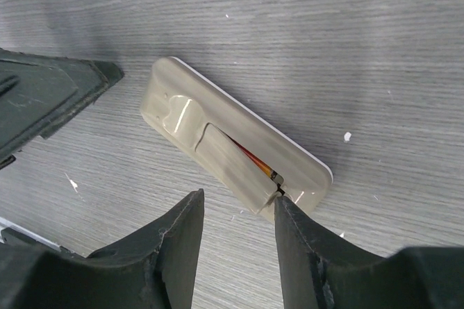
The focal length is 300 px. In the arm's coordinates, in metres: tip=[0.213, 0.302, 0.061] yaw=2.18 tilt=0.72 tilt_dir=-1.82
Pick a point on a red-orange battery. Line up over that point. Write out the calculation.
Red-orange battery: at (253, 158)
Going straight down, the gripper lands at: (259, 185)
Offset right in the picture ≈ -0.006 m
Offset up in the picture ≈ 0.013 m
Picture right, in the arm's axes = (cos(yaw), sin(yaw)) = (cos(2.18), sin(2.18)) = (-0.572, 0.820)
Picture up, in the arm's axes = (-sin(yaw), cos(yaw)) = (-0.820, -0.572)
Move = offset right × picture right + offset up × picture up = -0.006 × (-0.572, 0.820) + 0.013 × (-0.820, -0.572) = (-0.007, -0.012) m
Goal = tip + move = (0.213, 0.302) + (-0.007, -0.012) = (0.206, 0.290) m
Distance to move = √((-0.007)² + (-0.012)²) = 0.014 m
Lined up already (within 0.02 m)? 0.014 < 0.02, so yes
